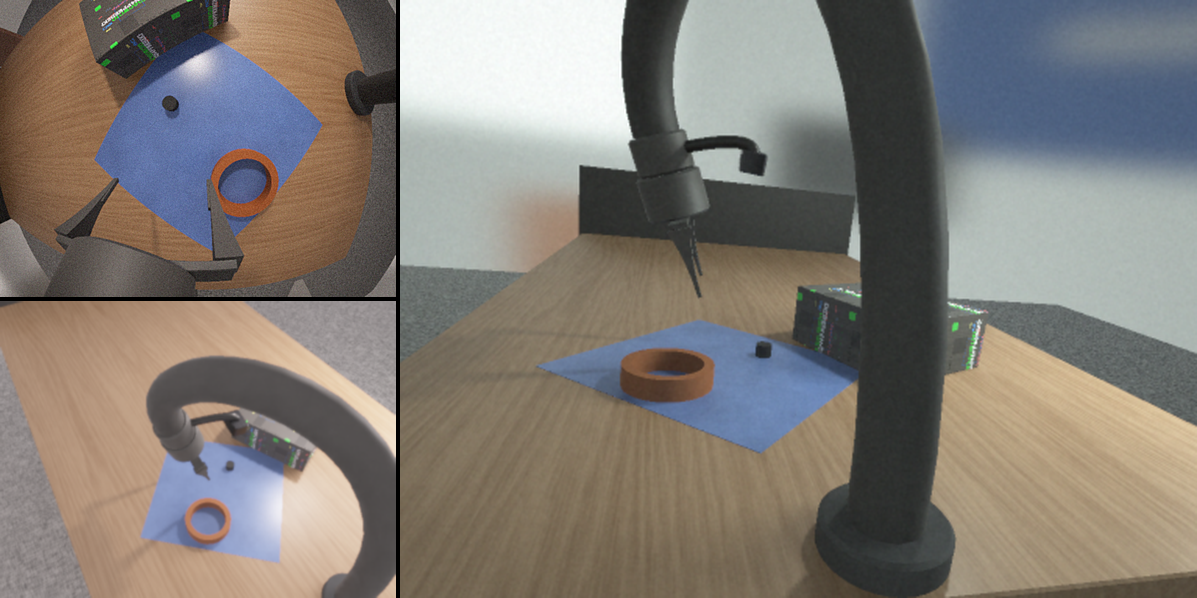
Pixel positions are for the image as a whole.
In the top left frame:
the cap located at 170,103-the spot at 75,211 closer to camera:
the cap located at 170,103
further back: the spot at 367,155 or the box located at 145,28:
the spot at 367,155
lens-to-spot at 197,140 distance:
23.1 centimetres
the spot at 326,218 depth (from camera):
22.1 centimetres
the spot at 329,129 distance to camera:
20.7 centimetres
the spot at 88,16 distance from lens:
14.5 centimetres
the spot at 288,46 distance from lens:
20.0 centimetres
